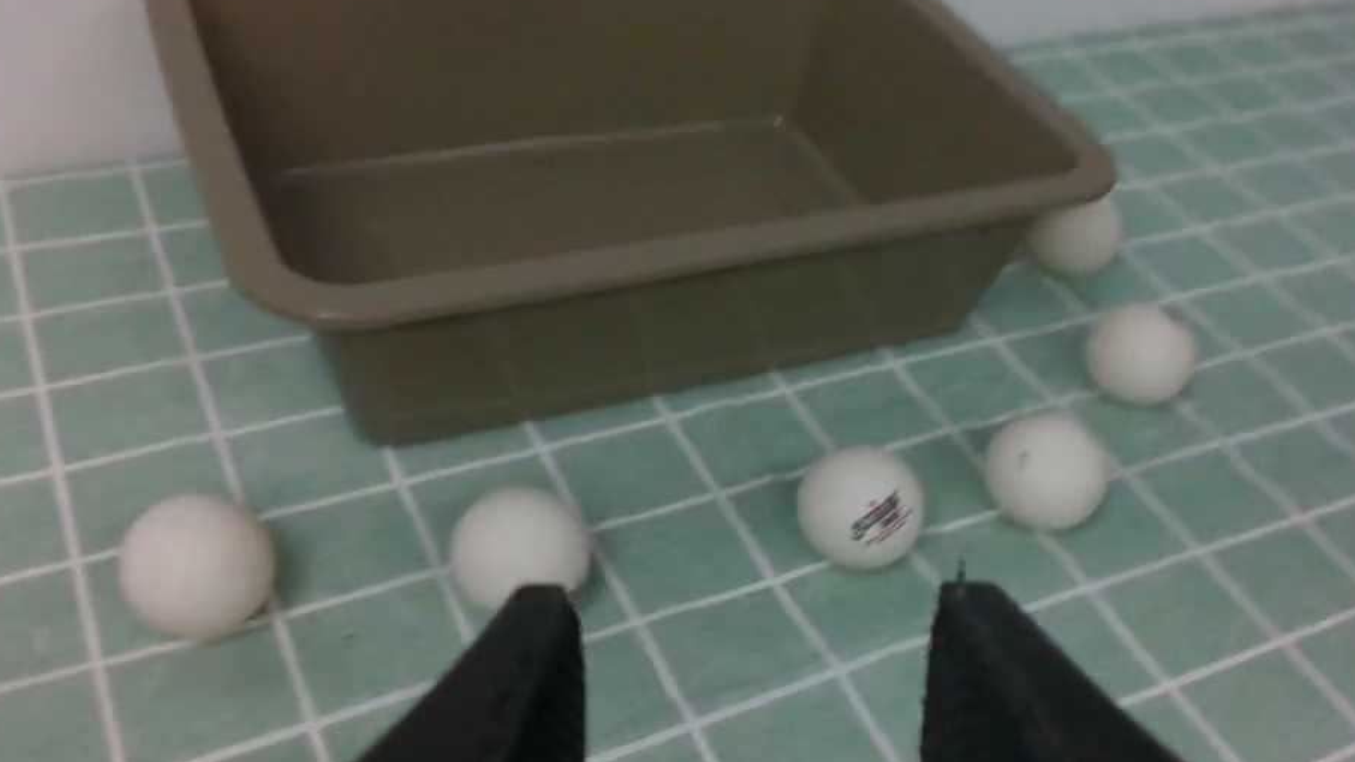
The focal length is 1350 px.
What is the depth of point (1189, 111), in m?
0.726
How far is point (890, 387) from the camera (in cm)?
51.1
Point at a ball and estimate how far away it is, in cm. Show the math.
Pixel: (194, 555)
Endpoints: (196, 496), (196, 639)
Size in the image = 639 - 496 = 143 px
True size: about 3.9 cm
Depth = focal length * true size / size in the image = 1350 * 3.9 / 143 = 36.8 cm
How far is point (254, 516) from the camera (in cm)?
38.7
